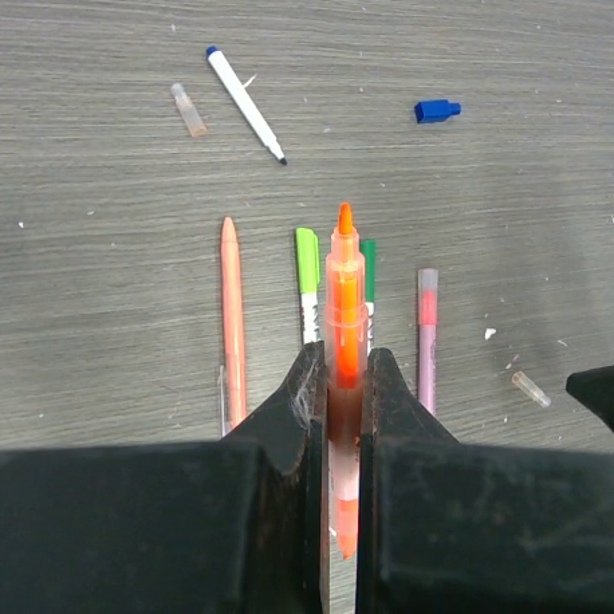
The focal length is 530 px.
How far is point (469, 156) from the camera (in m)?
0.393
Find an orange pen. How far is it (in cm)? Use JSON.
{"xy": [345, 315], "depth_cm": 10.9}
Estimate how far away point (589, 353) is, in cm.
40.7
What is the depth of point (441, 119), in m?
0.386
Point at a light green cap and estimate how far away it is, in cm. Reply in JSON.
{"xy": [307, 239], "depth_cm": 33.5}
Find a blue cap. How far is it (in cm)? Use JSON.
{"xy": [429, 110], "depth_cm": 37.4}
